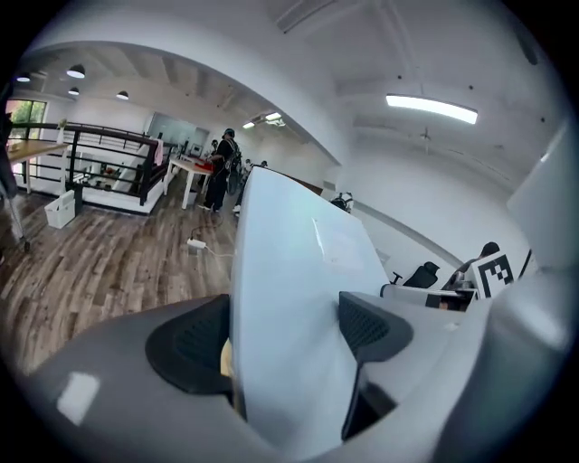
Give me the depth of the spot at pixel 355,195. approx. 3.21 meters
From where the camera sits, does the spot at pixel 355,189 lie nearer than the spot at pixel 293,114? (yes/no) no
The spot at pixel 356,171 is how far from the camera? approx. 3.21 meters
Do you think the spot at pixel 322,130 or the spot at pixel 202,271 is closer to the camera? the spot at pixel 202,271
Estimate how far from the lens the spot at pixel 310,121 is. approx. 2.28 meters
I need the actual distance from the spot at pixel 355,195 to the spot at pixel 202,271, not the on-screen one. approx. 3.53 meters
